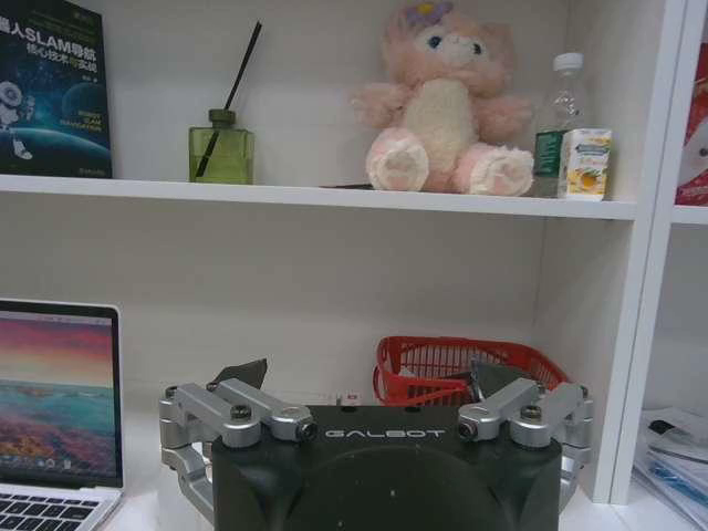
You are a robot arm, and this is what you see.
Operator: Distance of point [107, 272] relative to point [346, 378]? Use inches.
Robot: It comes to 17.7 inches.
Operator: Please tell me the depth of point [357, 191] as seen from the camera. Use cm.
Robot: Its depth is about 45.4 centimetres.
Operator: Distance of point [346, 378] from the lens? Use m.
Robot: Around 0.739 metres.
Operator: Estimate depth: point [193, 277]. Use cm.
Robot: Depth: 73.3 centimetres.
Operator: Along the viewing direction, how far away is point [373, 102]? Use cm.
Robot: I'd estimate 56.7 centimetres.
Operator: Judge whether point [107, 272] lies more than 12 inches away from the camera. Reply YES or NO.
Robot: YES
